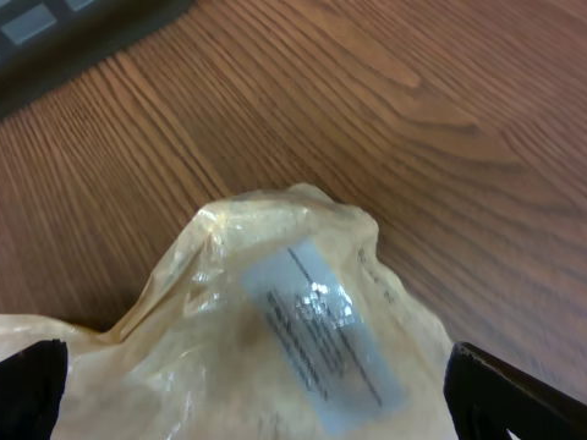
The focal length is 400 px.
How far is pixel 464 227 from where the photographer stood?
7.75 inches

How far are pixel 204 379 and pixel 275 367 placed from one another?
0.093ft

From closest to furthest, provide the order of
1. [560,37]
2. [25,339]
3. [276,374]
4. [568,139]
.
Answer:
[276,374] < [25,339] < [568,139] < [560,37]

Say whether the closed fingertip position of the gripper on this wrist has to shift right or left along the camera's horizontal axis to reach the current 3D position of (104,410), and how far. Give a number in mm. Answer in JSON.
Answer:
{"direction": "left", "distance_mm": 66}

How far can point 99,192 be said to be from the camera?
0.214 m

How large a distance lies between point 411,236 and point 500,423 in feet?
0.398

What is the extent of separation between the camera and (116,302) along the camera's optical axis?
0.190m

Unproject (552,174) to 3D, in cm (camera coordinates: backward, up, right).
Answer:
(-20.5, 2.2, 12.5)

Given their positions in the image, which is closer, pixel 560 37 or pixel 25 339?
pixel 25 339

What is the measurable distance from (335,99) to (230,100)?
6.1 centimetres

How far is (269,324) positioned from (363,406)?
46 mm

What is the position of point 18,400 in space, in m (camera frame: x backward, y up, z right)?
(-0.073, -0.036, -0.054)

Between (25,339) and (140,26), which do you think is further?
(140,26)

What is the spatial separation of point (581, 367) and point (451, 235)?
0.071 meters

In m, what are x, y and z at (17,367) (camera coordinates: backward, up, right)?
(-0.073, -0.029, -0.054)

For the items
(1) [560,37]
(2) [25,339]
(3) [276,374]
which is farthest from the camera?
(1) [560,37]

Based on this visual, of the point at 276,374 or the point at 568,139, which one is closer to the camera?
the point at 276,374

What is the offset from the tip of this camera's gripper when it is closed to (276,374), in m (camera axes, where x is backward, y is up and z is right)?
(-0.059, -0.025, 0.003)

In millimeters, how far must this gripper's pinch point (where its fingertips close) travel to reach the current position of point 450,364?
47

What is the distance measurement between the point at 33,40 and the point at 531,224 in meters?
0.277

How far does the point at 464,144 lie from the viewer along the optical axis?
0.213m

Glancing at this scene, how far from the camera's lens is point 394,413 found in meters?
0.149

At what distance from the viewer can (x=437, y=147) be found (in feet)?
0.702

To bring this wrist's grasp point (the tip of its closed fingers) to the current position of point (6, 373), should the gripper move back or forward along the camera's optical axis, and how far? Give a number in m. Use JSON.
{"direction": "back", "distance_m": 0.025}

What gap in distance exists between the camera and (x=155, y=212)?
0.208 metres

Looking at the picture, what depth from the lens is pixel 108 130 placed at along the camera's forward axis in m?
0.230

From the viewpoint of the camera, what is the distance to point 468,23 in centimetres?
24.4
